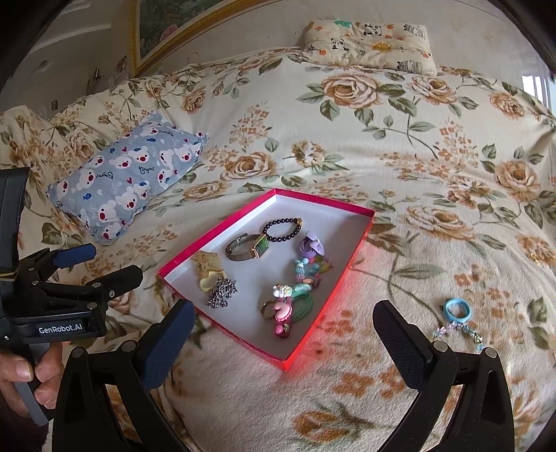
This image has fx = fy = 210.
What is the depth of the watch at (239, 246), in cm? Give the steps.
True size ≈ 6.8 cm
Opposite edges: (224, 249), (268, 242)
Size in pixels = √((268 - 224)² + (249 - 242)²) = 45 px
Distance = focal length × true size / size in pixels = 210 × 6.8 / 45 = 31.7 cm
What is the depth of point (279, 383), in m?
0.160
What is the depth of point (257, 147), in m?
0.627
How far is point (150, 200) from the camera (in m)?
0.616
